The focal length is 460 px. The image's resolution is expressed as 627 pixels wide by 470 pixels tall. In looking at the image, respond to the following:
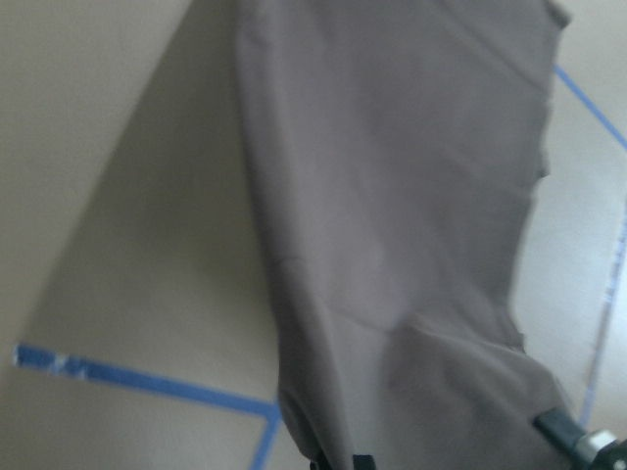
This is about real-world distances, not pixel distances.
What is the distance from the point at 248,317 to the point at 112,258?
0.084m

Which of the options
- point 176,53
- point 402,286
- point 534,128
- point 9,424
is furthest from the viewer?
point 534,128

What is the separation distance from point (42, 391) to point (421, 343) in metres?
0.230

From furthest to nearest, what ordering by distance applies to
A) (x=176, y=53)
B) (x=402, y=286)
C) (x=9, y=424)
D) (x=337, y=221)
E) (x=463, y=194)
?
(x=463, y=194), (x=402, y=286), (x=337, y=221), (x=176, y=53), (x=9, y=424)

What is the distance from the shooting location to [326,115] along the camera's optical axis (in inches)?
11.78

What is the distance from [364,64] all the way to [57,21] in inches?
7.35

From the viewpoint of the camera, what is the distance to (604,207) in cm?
50.4

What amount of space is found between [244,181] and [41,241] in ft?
0.362

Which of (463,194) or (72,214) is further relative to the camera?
(463,194)

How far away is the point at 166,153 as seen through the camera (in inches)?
9.88

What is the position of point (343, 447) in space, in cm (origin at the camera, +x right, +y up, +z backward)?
(1.0, -7.4, -15.9)

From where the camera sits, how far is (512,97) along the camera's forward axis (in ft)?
1.346

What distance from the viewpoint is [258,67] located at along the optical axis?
0.896 feet

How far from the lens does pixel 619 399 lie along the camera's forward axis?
51.4cm

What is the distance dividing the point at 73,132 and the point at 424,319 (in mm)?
256

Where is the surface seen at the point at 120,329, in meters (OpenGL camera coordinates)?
(-0.101, -0.048, -0.238)

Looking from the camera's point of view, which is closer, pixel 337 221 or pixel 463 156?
pixel 337 221

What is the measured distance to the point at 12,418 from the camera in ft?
0.692

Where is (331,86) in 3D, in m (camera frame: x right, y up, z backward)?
(0.012, 0.100, -0.301)

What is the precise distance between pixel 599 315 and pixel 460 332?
24.6cm

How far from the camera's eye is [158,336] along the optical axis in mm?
249

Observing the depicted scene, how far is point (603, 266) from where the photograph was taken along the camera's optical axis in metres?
0.502

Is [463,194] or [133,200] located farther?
[463,194]
